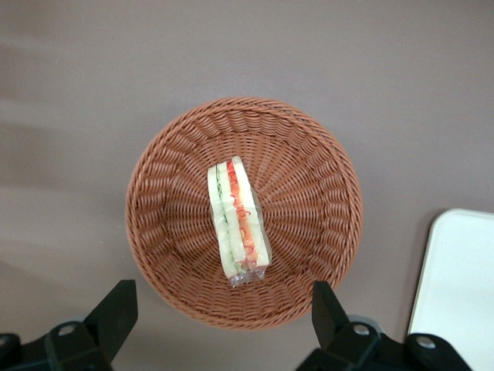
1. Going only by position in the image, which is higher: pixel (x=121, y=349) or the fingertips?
The fingertips are higher in the image.
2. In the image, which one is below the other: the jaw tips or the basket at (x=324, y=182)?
The jaw tips appear below the basket at (x=324, y=182) in the image.
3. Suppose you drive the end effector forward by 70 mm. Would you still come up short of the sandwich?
yes
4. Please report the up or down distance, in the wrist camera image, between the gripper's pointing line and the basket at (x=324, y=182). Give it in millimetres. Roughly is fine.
In the end effector's frame, the basket's up/down displacement from the approach line is 23 mm up.
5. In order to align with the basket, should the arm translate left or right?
Compared with the jaws, the basket is off to the right.
